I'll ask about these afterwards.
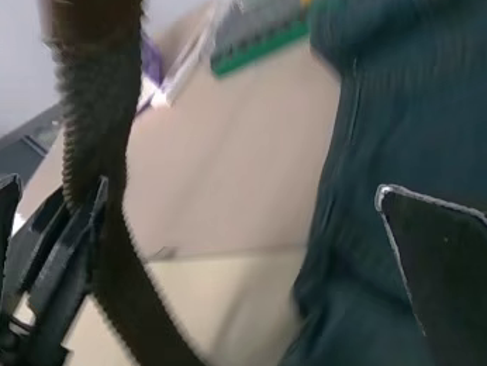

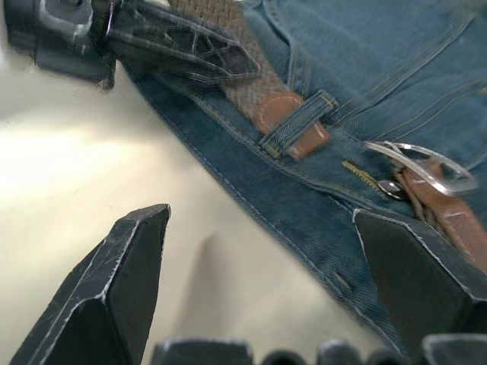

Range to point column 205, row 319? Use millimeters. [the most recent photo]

114mm

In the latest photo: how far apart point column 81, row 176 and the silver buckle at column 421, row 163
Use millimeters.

164mm

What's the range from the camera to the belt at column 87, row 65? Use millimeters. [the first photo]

159mm

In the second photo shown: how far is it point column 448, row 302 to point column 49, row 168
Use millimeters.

169mm

